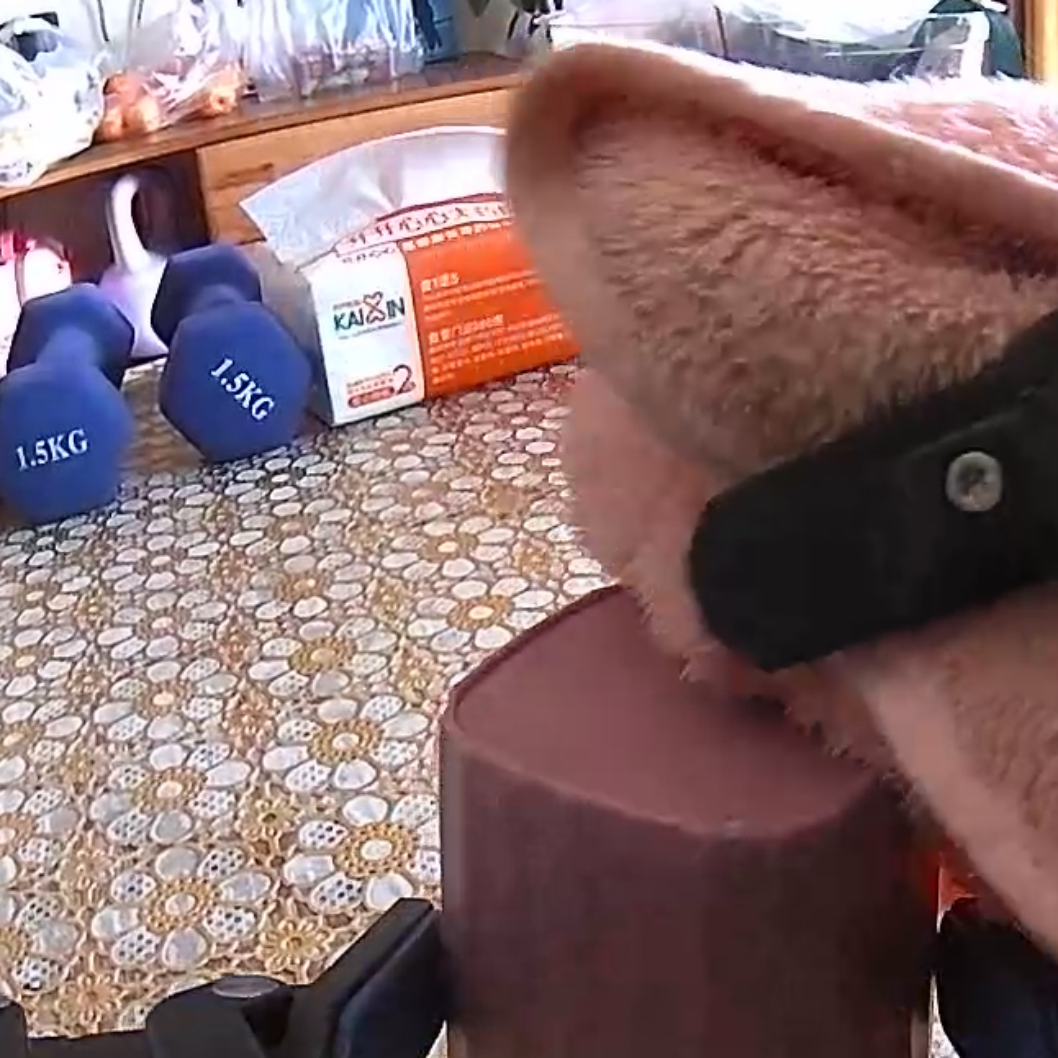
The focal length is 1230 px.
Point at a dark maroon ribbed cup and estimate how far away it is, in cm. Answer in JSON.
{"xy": [683, 952], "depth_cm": 10.8}
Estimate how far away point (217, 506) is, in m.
0.444
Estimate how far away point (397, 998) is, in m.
0.111
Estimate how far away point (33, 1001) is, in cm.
23.9
